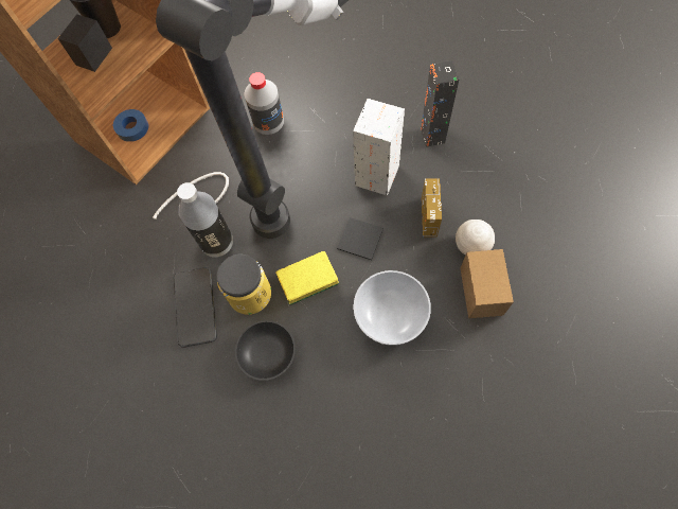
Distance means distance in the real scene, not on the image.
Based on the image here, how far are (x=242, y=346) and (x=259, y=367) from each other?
4.8cm

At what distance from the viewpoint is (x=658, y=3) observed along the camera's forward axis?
129.8 centimetres

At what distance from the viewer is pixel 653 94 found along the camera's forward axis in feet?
3.95

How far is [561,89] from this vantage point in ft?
4.00

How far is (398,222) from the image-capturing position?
1116 millimetres

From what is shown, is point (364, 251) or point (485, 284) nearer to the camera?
point (485, 284)

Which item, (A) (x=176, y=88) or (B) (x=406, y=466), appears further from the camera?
(A) (x=176, y=88)

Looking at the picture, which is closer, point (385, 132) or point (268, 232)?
point (385, 132)

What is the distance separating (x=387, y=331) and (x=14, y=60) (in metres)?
0.79

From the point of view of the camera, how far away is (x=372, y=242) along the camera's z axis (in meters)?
1.10

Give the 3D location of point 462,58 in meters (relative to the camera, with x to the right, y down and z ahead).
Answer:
(0.272, -0.431, 1.263)

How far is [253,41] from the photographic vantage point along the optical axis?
1309 millimetres

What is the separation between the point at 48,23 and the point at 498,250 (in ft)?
3.83

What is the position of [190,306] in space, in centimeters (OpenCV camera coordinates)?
(-27.6, 9.7, 106.0)

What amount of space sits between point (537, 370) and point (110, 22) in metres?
0.97

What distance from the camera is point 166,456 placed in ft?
3.17

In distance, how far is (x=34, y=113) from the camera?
1.26 metres
